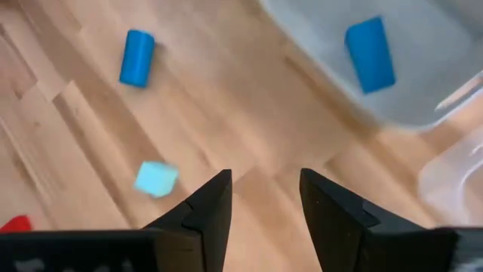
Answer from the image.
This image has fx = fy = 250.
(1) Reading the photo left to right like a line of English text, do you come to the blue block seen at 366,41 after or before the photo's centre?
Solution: After.
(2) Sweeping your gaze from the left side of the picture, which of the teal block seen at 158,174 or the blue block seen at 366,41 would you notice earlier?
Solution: The teal block.
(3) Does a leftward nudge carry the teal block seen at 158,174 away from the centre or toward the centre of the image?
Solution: Away from the centre.
